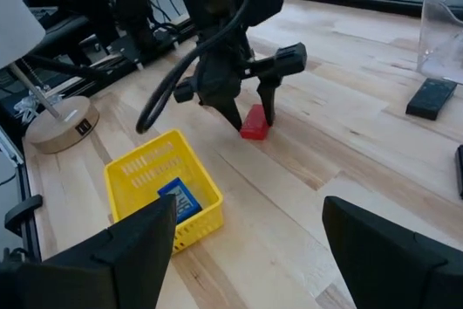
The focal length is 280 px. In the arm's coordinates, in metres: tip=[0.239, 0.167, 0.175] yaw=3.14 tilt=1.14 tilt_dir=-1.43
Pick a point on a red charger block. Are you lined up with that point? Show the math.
Red charger block: at (254, 131)
Where the gripper would land, going straight down: below the image
Offset right in the image ≈ -0.021 m
Offset up in the image ≈ 0.248 m
Image right, in the arm's axes = (cos(yaw), sin(yaw)) = (cos(3.14), sin(3.14)) = (-1.000, 0.002)
Image up, in the arm's axes = (-sin(yaw), cos(yaw)) = (-0.002, -1.000)
Move = offset right × image right + offset up × image up = -0.021 × (-1.000, 0.002) + 0.248 × (-0.002, -1.000) = (0.021, -0.248) m
Goal = tip + move = (0.239, 0.167) + (0.021, -0.248) = (0.260, -0.081) m
Distance to move = √(0.021² + (-0.248)²) = 0.249 m
Lined up (within 0.02 m)? 0.249 ≥ 0.02, so no
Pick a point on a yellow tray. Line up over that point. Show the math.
Yellow tray: at (163, 161)
Where the gripper would land, going straight down: below the image
Offset right in the image ≈ -0.151 m
Offset up in the image ≈ 0.213 m
Image right, in the arm's axes = (cos(yaw), sin(yaw)) = (cos(3.14), sin(3.14)) = (-1.000, 0.002)
Image up, in the arm's axes = (-sin(yaw), cos(yaw)) = (-0.002, -1.000)
Move = offset right × image right + offset up × image up = -0.151 × (-1.000, 0.002) + 0.213 × (-0.002, -1.000) = (0.151, -0.213) m
Goal = tip + move = (0.239, 0.167) + (0.151, -0.213) = (0.390, -0.046) m
Distance to move = √(0.151² + (-0.213)²) = 0.261 m
Lined up to begin with (within 0.02 m)? 0.261 ≥ 0.02, so no
